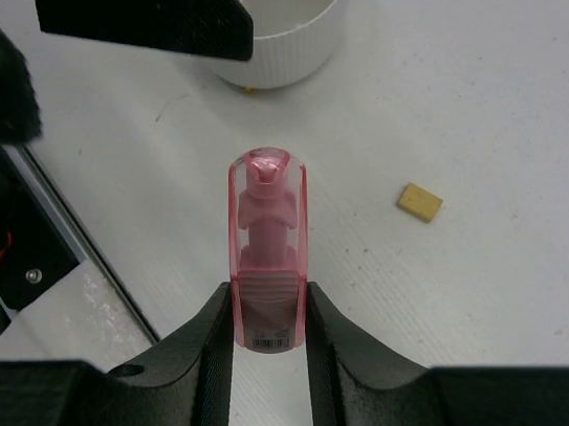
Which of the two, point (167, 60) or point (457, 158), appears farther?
point (167, 60)

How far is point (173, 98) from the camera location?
0.402 metres

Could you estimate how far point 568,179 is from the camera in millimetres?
369

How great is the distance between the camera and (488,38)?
15.93 inches

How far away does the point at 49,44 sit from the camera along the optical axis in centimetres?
42.4

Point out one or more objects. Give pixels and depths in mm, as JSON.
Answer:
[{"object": "pale metal strip", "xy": [89, 251], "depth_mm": 368}, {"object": "white cup", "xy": [292, 40], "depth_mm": 312}, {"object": "tan eraser", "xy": [420, 201], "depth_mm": 357}, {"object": "pink marker", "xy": [266, 244], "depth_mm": 122}]

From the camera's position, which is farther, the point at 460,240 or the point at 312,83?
the point at 312,83

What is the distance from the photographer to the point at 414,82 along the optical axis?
39.7cm

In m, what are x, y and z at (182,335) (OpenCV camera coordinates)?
(-0.024, 0.028, 0.094)

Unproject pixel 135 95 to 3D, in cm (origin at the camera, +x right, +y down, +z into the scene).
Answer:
(-14.6, -11.5, 40.5)

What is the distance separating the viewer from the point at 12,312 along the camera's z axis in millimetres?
353

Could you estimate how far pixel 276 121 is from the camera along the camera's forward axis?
1.287 feet

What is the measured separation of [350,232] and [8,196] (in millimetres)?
303

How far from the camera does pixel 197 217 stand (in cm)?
37.3

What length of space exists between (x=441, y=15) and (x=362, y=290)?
0.280 meters

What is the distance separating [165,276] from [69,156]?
0.504 feet

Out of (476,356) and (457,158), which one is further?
(457,158)

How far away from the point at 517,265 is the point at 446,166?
104 millimetres
